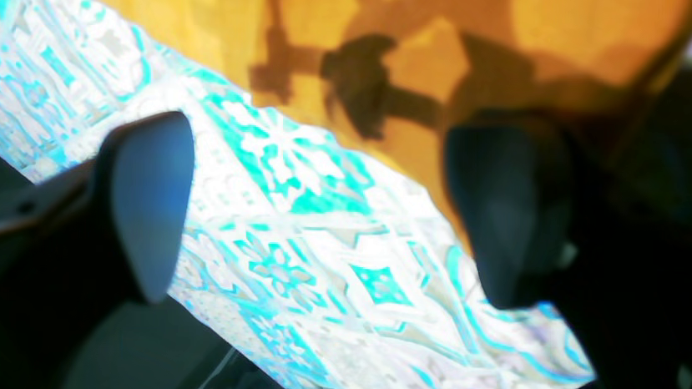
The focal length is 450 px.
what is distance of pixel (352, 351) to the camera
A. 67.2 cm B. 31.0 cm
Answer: B
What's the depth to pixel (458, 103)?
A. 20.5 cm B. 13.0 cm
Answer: B
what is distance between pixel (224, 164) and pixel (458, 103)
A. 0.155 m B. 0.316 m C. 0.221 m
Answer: A
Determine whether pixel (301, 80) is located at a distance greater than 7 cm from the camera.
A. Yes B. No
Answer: A
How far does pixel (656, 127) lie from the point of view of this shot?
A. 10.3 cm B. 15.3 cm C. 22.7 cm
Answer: A
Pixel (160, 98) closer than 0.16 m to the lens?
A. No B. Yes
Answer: A
